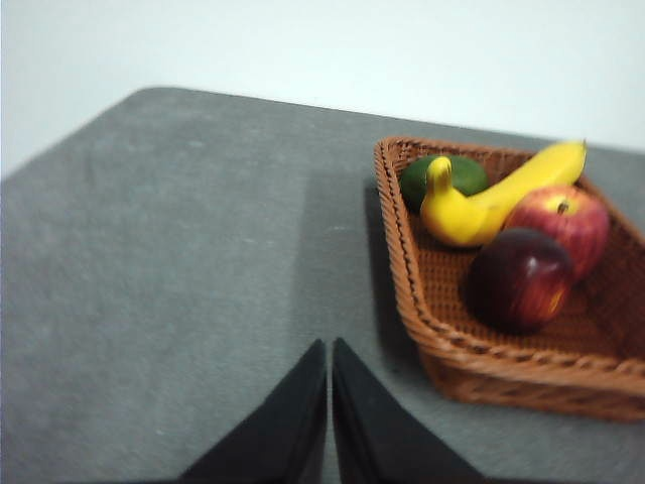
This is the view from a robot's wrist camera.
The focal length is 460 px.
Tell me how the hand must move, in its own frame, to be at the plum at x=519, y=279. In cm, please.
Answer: right by 11.2 centimeters, then down by 4.6 centimeters, then forward by 14.5 centimeters
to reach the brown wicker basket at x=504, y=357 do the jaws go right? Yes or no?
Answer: yes
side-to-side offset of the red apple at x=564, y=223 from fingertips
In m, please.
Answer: right by 0.159 meters
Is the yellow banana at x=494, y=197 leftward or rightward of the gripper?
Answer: right
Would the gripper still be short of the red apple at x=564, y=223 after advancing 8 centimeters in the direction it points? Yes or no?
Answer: yes
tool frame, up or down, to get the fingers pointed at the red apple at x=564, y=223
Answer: down
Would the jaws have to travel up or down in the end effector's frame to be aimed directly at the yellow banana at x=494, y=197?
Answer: down
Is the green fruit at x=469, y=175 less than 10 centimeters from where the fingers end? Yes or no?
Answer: no
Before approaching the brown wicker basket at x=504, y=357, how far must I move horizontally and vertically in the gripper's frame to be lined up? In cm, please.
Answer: right by 8.1 centimeters, then down by 5.5 centimeters
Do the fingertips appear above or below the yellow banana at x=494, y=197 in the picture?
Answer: below
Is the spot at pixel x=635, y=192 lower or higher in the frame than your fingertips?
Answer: higher
